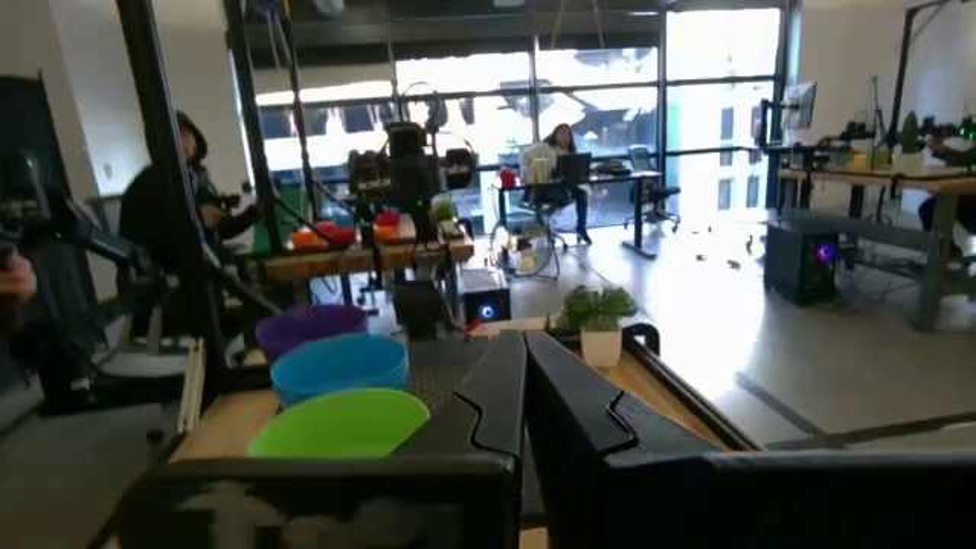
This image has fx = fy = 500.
Prompt: the plant at column 595, row 310 broader than 100 mm
(yes/no)
Response: No

Prompt: I want to know how far the lime green bowl at column 351, row 424 is from the camera.
Response: About 380 mm

Prompt: Please determine how far apart the plant at column 595, row 310 and the small blue mini bowl at column 357, row 360 are.
Response: About 436 mm

Prompt: The small blue mini bowl at column 357, row 360 is how far from the camera?
Response: About 498 mm

Prompt: Quick one: the purple bowl at column 302, row 325 or the plant at column 595, row 310, which is farther out from the camera?
Response: The plant

